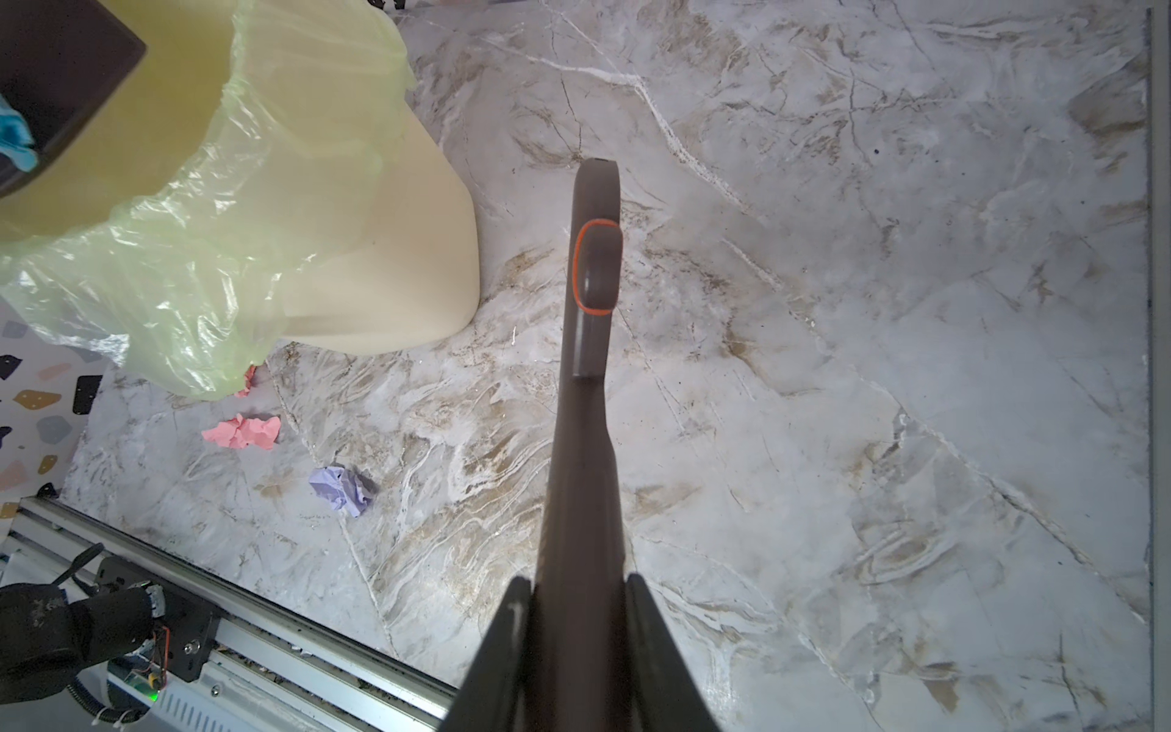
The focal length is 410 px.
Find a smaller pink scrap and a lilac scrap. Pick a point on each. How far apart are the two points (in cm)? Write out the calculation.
Smaller pink scrap: at (238, 433), depth ≈ 47.7 cm
Lilac scrap: at (335, 484), depth ≈ 44.2 cm
Gap in the image plane ≈ 14.1 cm
Depth gap = 47.7 − 44.2 = 3.5 cm
Straight-line distance = √(gap in the image plane² + depth gap²) = √(14.1² + 3.5²) = 14.5 cm
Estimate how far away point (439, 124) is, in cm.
50.7
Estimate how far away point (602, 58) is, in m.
0.46
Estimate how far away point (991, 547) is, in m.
0.29
